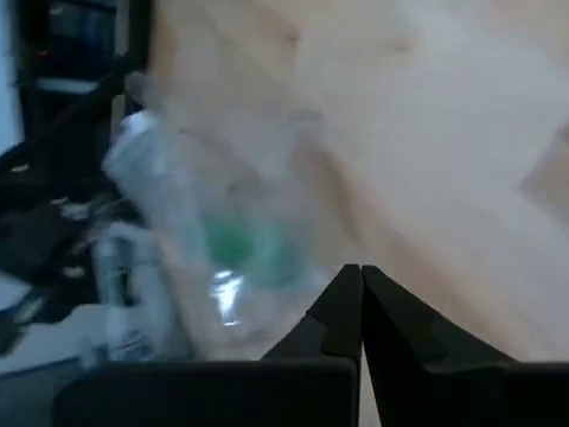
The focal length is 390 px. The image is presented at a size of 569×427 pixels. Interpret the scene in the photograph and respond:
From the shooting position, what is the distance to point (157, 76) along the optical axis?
551mm

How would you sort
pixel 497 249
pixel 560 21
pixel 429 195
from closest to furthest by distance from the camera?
pixel 560 21
pixel 497 249
pixel 429 195

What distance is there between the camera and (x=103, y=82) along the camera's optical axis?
0.569 meters

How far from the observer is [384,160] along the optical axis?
0.210 metres

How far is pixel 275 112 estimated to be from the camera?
30.1 centimetres

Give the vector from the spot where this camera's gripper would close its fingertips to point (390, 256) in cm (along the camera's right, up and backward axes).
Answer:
(3.8, -0.6, -10.5)

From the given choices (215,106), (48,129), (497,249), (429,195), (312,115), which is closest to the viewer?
(497,249)

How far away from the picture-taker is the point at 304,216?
280 millimetres

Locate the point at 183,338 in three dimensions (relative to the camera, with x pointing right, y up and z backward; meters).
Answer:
(-0.140, -0.175, -0.549)

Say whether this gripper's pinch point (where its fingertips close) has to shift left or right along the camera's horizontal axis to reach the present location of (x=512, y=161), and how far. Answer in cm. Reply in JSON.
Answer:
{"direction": "right", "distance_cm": 7.3}

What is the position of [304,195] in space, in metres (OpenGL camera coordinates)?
(0.015, 0.013, -0.278)

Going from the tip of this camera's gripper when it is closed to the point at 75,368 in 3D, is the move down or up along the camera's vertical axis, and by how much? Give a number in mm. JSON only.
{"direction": "down", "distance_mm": 762}

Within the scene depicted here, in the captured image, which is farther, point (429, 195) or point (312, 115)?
point (312, 115)

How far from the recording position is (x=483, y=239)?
164 millimetres

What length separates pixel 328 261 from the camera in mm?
261

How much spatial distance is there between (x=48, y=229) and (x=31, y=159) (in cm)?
24.9

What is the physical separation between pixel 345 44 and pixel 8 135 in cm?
288.6

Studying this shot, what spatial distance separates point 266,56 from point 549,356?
27.2 cm

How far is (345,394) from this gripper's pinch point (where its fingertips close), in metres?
0.074

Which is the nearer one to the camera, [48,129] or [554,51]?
[554,51]

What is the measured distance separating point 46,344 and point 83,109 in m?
2.120

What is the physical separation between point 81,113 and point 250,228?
1.233ft

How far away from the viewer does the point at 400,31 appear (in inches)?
7.61

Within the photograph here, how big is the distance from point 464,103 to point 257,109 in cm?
19.2

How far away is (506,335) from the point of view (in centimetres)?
15.8

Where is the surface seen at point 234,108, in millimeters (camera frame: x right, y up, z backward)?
(-45, 97, -361)
